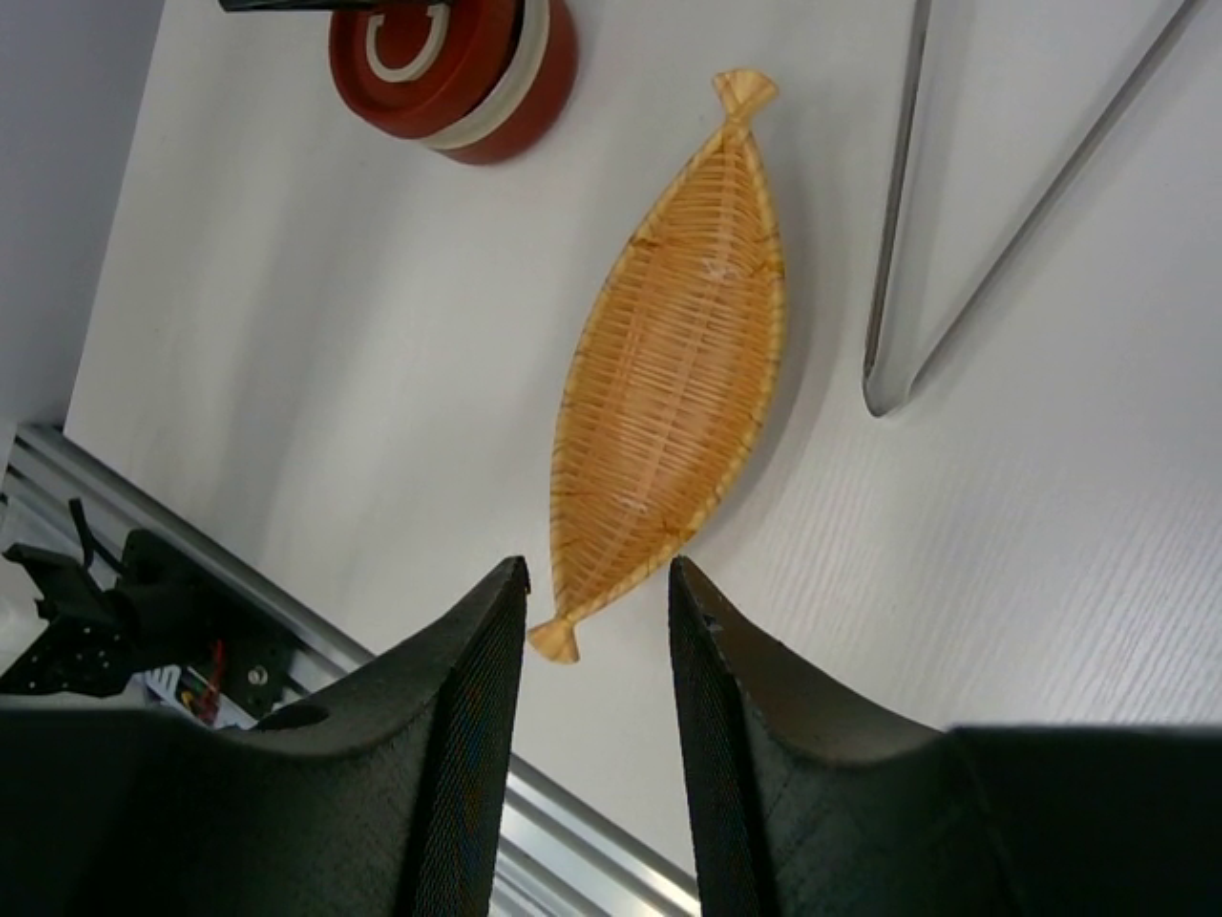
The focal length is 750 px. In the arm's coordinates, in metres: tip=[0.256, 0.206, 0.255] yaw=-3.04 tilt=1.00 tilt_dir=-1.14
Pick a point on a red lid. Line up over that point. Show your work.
Red lid: pixel (413, 65)
Where the gripper would land: (817, 529)
Error right in the image ≈ -0.181 m
Error up in the image ≈ 0.230 m
Image right, in the arm's axes = (cos(yaw), sin(yaw)) = (cos(-3.04), sin(-3.04)) = (-0.995, -0.101)
Image up, in the arm's axes = (-sin(yaw), cos(yaw)) = (0.101, -0.995)
Move = error right × image right + error up × image up = -0.181 × (-0.995, -0.101) + 0.230 × (0.101, -0.995) = (0.203, -0.211) m
Goal = tip + move = (0.256, 0.206) + (0.203, -0.211) = (0.459, -0.005) m
Length of the move = √(0.203² + (-0.211)²) = 0.293 m
Lined up already (within 0.02 m)? 0.293 ≥ 0.02, so no
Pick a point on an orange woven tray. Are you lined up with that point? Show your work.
Orange woven tray: pixel (673, 373)
Where the gripper would land: (817, 529)
Error right in the image ≈ -0.072 m
Error up in the image ≈ 0.080 m
Image right, in the arm's axes = (cos(yaw), sin(yaw)) = (cos(-3.04), sin(-3.04)) = (-0.995, -0.101)
Image up, in the arm's axes = (-sin(yaw), cos(yaw)) = (0.101, -0.995)
Move = error right × image right + error up × image up = -0.072 × (-0.995, -0.101) + 0.080 × (0.101, -0.995) = (0.080, -0.072) m
Goal = tip + move = (0.256, 0.206) + (0.080, -0.072) = (0.336, 0.134) m
Length of the move = √(0.080² + (-0.072)²) = 0.108 m
Lined up (within 0.02 m)? 0.108 ≥ 0.02, so no
